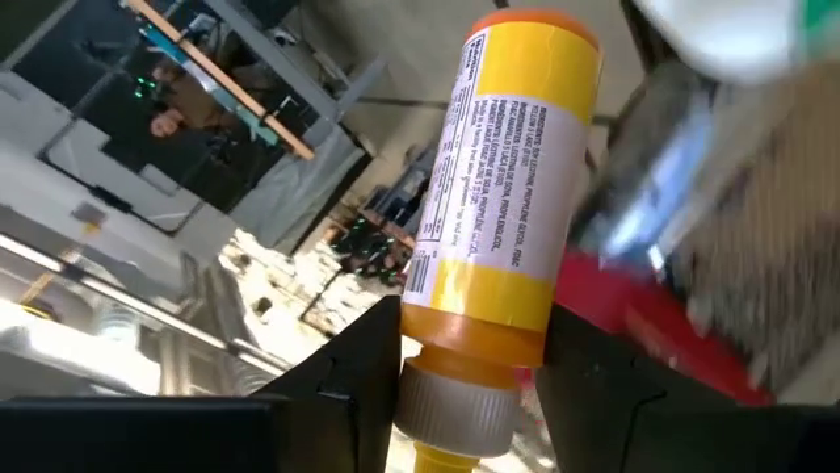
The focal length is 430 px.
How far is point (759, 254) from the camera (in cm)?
17.1
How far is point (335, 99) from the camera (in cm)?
292.0
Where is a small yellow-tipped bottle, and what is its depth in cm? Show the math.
Position in the image: (512, 149)
Opposite edges: (420, 227), (559, 256)
Size in pixels = sqrt((559 - 420)^2 + (256 - 227)^2) = 142 px
Real size ≈ 3.0 cm
Distance = focal length * real size / size in pixels = 430 * 3.0 / 142 = 9.1 cm
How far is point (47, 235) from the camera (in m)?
3.05
